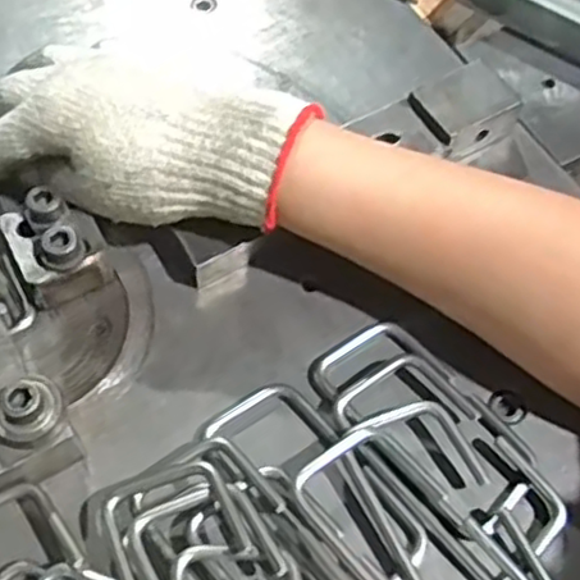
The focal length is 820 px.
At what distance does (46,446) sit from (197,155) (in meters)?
0.138

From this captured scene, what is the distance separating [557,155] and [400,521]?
23.4cm

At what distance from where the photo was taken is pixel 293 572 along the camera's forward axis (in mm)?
320

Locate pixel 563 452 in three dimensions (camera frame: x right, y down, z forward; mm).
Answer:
(122, 72, 363)

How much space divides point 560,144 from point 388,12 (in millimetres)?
133

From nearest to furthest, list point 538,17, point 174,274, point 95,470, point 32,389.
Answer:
point 32,389, point 95,470, point 174,274, point 538,17

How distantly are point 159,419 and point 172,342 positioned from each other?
0.038 meters

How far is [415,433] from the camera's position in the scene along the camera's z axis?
14.44 inches

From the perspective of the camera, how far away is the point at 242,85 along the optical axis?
474mm

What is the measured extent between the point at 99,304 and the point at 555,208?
8.50 inches

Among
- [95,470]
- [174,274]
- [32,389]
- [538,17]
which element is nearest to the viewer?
[32,389]

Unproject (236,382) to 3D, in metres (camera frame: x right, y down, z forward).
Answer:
(-0.025, 0.043, 0.378)

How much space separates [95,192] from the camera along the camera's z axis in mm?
371

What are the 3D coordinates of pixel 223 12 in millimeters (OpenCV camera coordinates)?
(-41, -169, 497)

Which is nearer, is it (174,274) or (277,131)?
(277,131)

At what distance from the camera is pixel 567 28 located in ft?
1.566

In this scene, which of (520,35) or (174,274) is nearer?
(174,274)

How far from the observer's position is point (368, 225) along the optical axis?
0.355m

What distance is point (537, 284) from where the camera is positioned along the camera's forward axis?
0.334m

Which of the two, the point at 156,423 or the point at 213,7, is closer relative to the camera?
the point at 156,423

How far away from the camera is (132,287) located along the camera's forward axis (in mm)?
401

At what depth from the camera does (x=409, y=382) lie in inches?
14.94

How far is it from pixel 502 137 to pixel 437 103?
0.050 meters
